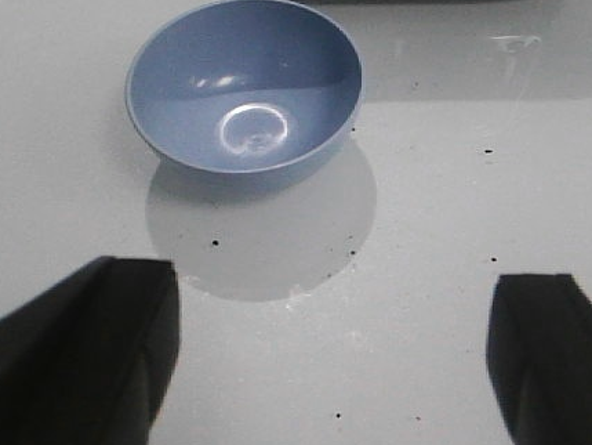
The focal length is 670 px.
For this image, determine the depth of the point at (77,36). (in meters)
Depth: 0.488 m.
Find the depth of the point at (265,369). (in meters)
I'd estimate 0.352 m.
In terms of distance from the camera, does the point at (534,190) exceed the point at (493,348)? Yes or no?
yes
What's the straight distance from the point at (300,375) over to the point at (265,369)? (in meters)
My estimate is 0.018 m.
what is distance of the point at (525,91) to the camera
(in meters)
0.439 m or so.
